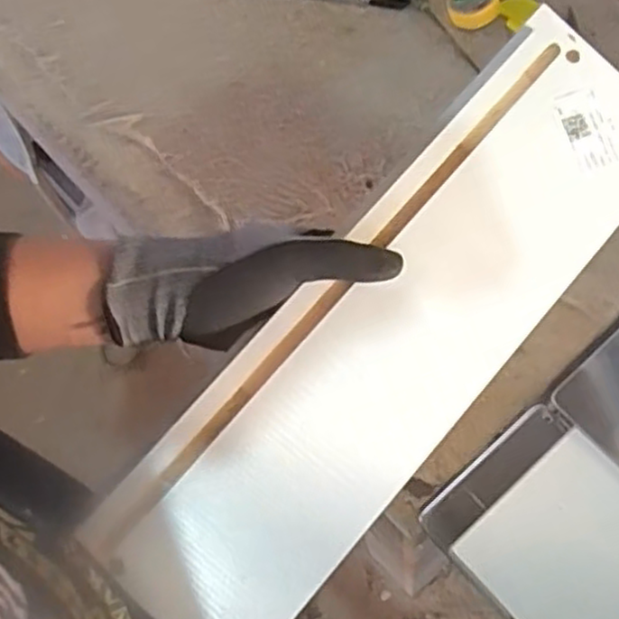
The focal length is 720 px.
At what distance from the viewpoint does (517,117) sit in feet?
1.55

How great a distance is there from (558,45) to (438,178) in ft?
0.42

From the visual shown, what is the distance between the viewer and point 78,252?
0.45 metres

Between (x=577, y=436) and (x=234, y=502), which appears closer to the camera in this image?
(x=234, y=502)

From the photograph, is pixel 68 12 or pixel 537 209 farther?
pixel 68 12

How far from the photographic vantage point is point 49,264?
1.467ft

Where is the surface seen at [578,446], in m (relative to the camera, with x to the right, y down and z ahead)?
(0.197, 0.100, 0.505)

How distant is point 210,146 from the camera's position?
2.285 ft

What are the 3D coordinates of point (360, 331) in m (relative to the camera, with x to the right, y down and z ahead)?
(0.034, 0.015, 0.453)

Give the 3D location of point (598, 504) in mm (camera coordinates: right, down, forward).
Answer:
(208, 140, 492)

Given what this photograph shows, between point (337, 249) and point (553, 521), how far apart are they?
250 millimetres

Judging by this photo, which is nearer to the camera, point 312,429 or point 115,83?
point 312,429

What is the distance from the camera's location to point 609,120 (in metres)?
0.48

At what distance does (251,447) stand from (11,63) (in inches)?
20.82

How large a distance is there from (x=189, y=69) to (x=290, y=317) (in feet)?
1.30

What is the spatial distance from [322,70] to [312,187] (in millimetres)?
141

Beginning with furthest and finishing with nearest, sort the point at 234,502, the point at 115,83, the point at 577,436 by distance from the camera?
the point at 115,83
the point at 577,436
the point at 234,502

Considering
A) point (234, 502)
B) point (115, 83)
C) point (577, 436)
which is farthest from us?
point (115, 83)

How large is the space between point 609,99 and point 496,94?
8.1 centimetres

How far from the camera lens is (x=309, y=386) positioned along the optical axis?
0.44 metres

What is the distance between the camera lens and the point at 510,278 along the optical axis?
45.7 cm

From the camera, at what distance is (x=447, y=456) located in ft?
1.77

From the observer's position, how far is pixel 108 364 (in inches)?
65.99
